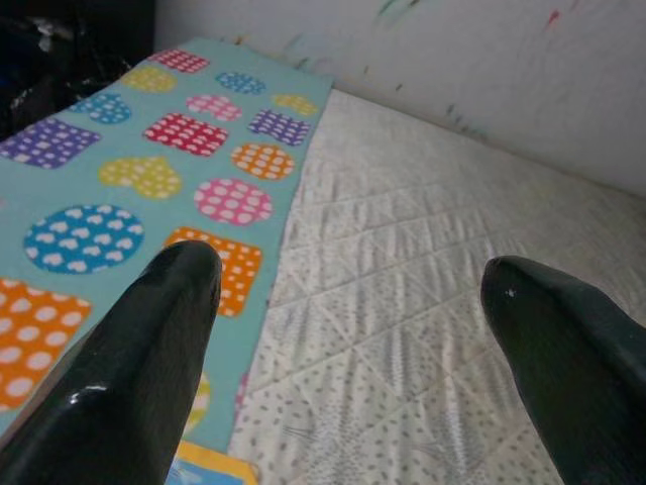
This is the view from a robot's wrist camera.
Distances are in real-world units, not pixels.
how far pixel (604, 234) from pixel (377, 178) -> Roughly 65.0 centimetres.
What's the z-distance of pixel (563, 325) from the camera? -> Roughly 7.1 centimetres.
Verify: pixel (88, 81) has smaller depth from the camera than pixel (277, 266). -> No.
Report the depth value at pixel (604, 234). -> Roughly 106.9 centimetres.
